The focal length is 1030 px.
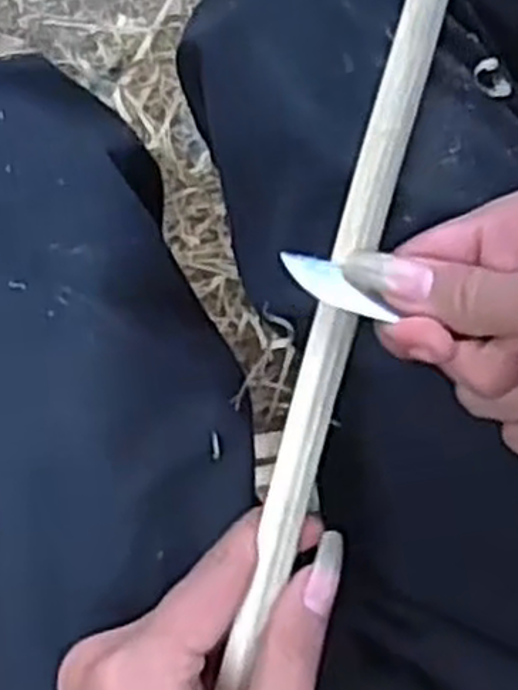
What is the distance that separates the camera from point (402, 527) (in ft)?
1.262

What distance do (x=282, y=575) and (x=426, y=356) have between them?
0.084 m

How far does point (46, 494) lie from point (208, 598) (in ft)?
0.210

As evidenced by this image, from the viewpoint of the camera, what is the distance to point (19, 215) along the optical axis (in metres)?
0.332

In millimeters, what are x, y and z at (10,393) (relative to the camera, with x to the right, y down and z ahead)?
(-80, 15, 334)

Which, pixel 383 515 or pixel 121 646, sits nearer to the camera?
pixel 121 646

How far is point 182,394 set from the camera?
1.203 feet

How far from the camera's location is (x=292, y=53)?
0.346m

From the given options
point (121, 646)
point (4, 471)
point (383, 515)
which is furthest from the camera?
point (383, 515)

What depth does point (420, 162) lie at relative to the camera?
343 mm

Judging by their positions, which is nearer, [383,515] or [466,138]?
[466,138]

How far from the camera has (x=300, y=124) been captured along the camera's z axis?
1.136ft

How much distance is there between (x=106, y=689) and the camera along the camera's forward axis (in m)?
0.296

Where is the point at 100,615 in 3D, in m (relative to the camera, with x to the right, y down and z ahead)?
(-0.052, 0.087, 0.341)

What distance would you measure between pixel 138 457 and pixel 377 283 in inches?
3.97

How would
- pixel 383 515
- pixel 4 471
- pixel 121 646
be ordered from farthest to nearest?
1. pixel 383 515
2. pixel 4 471
3. pixel 121 646

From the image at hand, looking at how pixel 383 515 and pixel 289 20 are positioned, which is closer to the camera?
pixel 289 20

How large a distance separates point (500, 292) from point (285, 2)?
0.129 metres

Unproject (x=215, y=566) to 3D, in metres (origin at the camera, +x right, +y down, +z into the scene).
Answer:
(-0.013, 0.067, 0.321)

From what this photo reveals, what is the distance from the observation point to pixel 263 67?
0.351 m

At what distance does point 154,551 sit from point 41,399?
0.214 ft

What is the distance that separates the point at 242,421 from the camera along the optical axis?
385 millimetres
